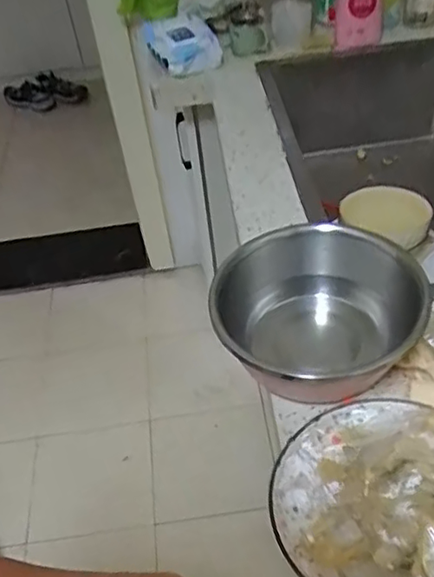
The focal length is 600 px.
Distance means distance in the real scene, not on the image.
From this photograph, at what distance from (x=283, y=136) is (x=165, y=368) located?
846 mm

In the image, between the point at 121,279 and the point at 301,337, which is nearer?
the point at 301,337

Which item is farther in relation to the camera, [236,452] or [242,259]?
[236,452]

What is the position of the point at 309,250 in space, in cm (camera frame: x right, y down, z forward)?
(10.2, -3.9, 66.8)

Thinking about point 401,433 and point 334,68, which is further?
point 334,68

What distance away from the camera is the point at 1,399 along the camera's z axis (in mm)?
1640

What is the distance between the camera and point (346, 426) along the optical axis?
540 millimetres

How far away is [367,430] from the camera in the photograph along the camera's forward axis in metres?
0.529

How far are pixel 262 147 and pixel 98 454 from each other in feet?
2.997

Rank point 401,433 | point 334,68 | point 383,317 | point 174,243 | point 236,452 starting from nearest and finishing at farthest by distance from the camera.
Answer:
point 401,433
point 383,317
point 334,68
point 236,452
point 174,243

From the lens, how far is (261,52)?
1.193 metres

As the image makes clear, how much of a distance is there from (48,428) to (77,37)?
1.647m

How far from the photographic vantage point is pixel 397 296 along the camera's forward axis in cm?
60.1

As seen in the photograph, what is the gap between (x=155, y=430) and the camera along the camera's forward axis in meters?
1.517

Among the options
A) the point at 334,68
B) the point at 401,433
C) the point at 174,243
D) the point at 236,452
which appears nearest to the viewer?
the point at 401,433

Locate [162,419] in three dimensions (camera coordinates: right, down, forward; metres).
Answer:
(-0.143, 0.346, 1.535)

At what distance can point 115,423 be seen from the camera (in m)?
1.541

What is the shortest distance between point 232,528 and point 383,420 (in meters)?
0.896

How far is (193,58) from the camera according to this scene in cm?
117.0

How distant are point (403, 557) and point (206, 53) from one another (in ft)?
3.257

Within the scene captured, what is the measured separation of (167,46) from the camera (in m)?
1.256

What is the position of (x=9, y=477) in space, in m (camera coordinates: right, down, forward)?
(-0.531, 0.486, 1.488)

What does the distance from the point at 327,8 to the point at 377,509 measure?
102.3 cm
